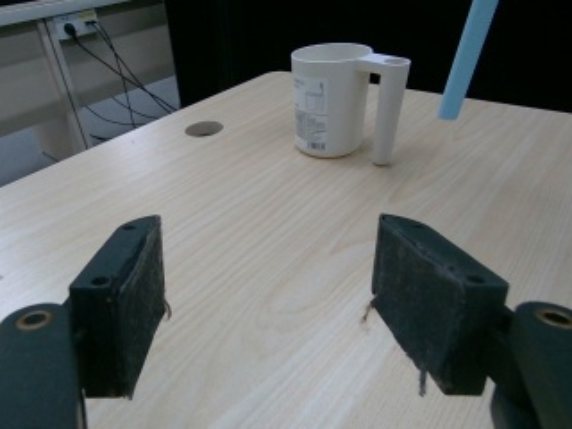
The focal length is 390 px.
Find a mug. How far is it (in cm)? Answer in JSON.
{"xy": [333, 67], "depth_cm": 33.9}
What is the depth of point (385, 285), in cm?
9.7
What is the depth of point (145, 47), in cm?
160.9
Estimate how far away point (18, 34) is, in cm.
126.7
